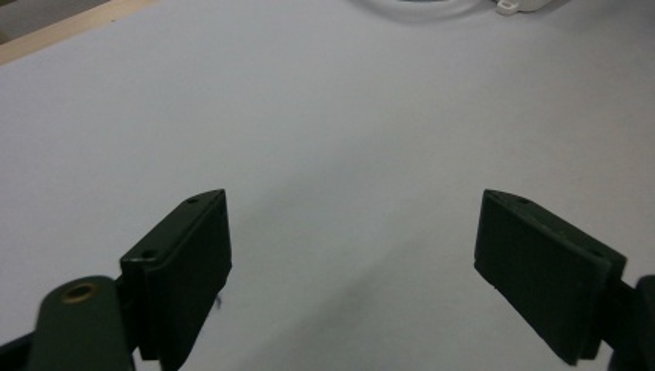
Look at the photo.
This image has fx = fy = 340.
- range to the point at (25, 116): 0.246 meters.
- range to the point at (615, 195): 0.163 meters.
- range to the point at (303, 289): 0.156 meters.
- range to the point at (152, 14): 0.308 meters.
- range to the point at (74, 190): 0.203 meters.
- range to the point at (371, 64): 0.237 meters.
